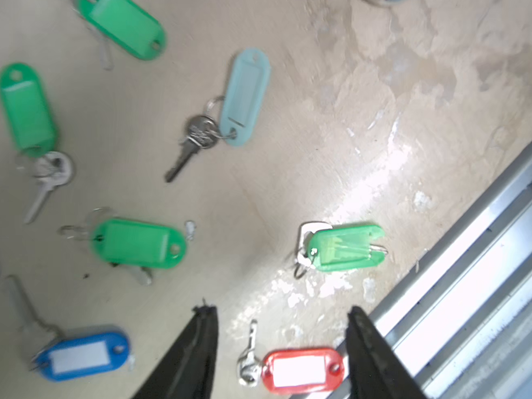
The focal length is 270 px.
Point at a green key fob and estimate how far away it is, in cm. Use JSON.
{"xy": [22, 97], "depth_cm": 14.0}
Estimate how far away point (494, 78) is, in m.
0.16
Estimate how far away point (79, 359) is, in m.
0.15
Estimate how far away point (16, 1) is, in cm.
14.0
